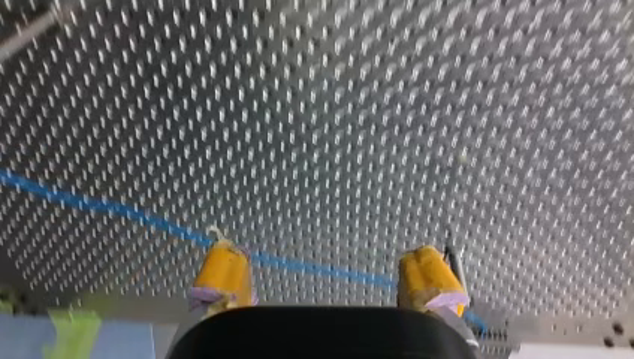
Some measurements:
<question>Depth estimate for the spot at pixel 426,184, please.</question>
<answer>42 cm.</answer>
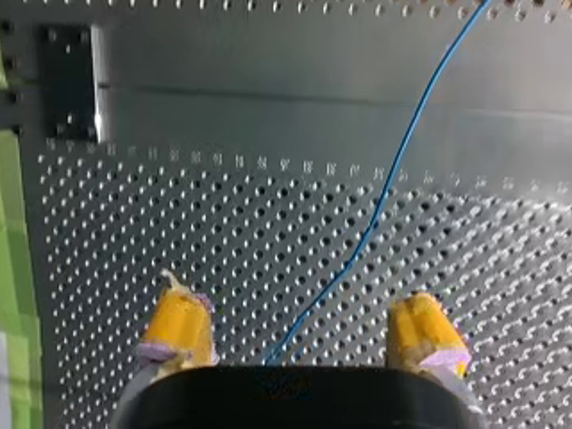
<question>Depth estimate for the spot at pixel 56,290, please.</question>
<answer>54 cm.</answer>
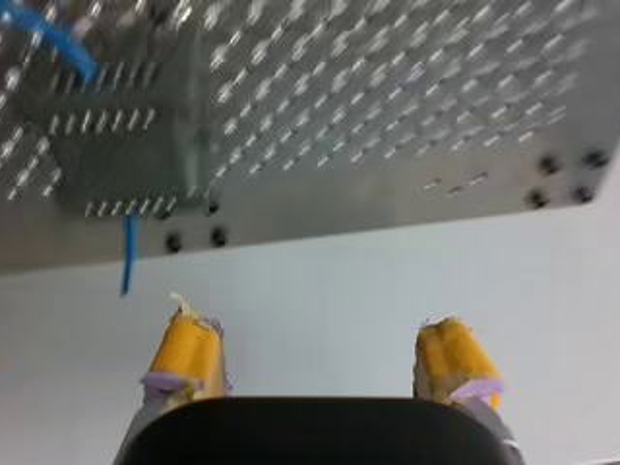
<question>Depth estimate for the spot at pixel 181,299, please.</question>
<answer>41 cm.</answer>
